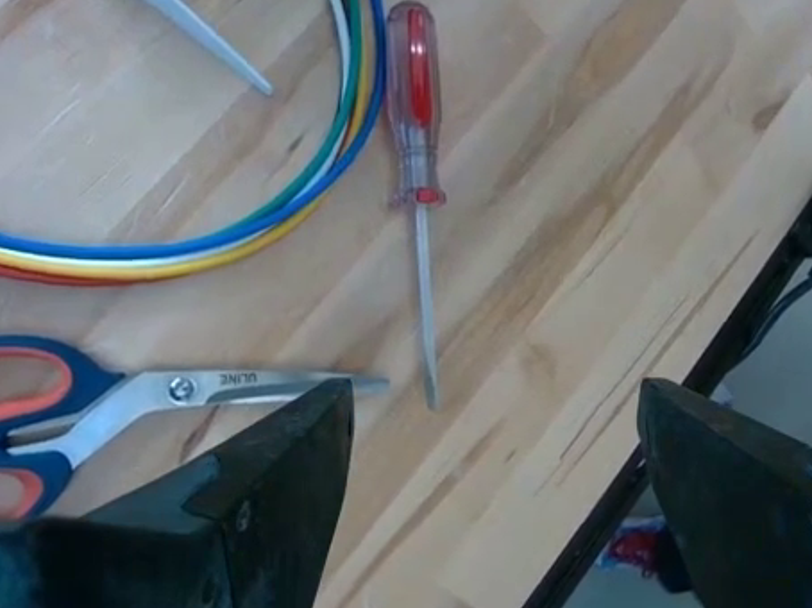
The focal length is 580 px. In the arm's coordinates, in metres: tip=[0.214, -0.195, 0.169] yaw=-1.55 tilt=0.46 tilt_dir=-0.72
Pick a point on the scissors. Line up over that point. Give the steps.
Scissors: at (45, 399)
Going straight down, the gripper lands at: (357, 340)
Offset right in the image ≈ -0.129 m
Offset up in the image ≈ -0.020 m
Image right, in the arm's axes = (cos(yaw), sin(yaw)) = (cos(-1.55), sin(-1.55)) = (0.021, -1.000)
Image up, in the arm's axes = (-sin(yaw), cos(yaw)) = (1.000, 0.021)
Move = offset right · image right + offset up · image up = -0.129 · (0.021, -1.000) + (-0.020) · (1.000, 0.021) = (-0.023, 0.129) m
New position = tip + move = (0.214, -0.195) + (-0.023, 0.129) = (0.191, -0.066) m
Length of the move = √((-0.023)² + 0.129²) = 0.131 m
Lined up before moving (within 0.02 m)? 0.131 ≥ 0.02, so no
